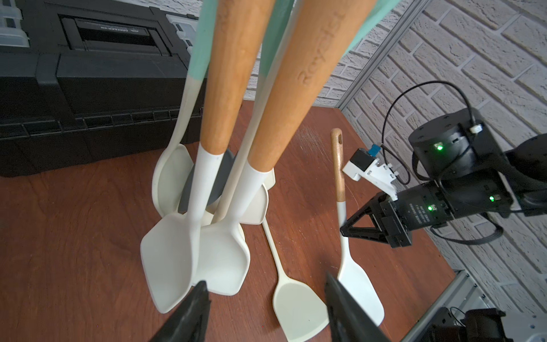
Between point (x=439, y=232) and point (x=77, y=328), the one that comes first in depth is point (x=77, y=328).
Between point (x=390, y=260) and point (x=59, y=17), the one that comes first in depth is point (x=59, y=17).
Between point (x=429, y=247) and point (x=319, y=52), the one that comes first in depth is point (x=319, y=52).
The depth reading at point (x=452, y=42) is 567 mm.
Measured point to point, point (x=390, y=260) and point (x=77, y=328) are 638 mm apart.
